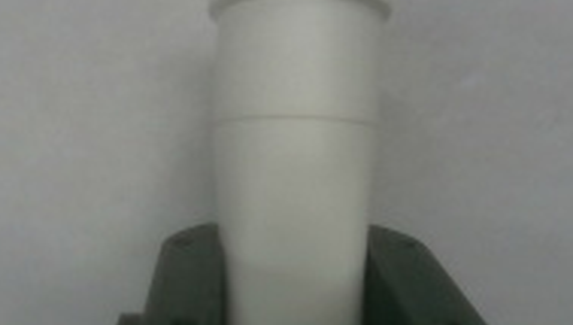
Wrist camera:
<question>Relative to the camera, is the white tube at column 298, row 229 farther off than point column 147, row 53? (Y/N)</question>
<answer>N</answer>
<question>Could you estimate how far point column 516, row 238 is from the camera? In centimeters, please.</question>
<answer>12.4cm</answer>
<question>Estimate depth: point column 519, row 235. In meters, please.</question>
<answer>0.124m</answer>
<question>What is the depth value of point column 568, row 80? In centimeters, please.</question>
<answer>12.8cm</answer>
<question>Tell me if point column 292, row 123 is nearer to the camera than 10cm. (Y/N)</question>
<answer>Y</answer>
